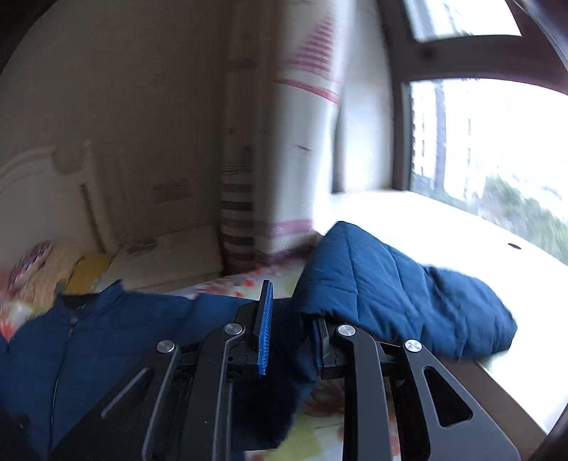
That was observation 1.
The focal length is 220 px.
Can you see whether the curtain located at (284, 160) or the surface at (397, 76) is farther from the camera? The surface at (397, 76).
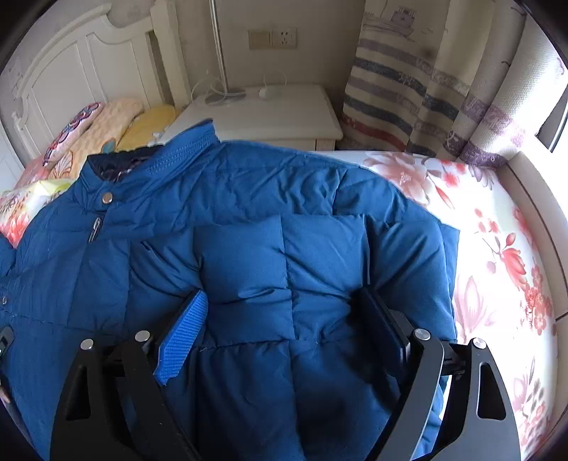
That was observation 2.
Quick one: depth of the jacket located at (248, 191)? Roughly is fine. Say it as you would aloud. Fourteen centimetres.
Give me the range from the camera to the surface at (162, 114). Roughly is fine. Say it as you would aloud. Sixty-three centimetres.
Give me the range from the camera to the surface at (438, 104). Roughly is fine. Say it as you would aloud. Twenty-eight centimetres.
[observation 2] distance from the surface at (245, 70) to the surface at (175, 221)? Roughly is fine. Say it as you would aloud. Seventy-nine centimetres.
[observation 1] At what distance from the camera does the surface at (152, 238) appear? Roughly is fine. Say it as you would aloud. Ninety-one centimetres.
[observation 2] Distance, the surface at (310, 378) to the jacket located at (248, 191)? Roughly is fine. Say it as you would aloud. Twelve centimetres.
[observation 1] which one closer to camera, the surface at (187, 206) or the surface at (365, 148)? The surface at (365, 148).
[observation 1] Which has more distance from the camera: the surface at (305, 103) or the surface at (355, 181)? The surface at (355, 181).
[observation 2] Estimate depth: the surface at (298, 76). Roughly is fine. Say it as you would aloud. Sixty-seven centimetres.
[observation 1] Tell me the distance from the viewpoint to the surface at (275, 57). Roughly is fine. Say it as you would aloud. Twenty-five centimetres.
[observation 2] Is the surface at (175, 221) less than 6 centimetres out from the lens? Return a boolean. False
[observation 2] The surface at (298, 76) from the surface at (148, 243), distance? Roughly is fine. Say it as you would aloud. Eighty-three centimetres.
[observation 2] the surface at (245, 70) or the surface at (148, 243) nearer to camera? The surface at (148, 243).
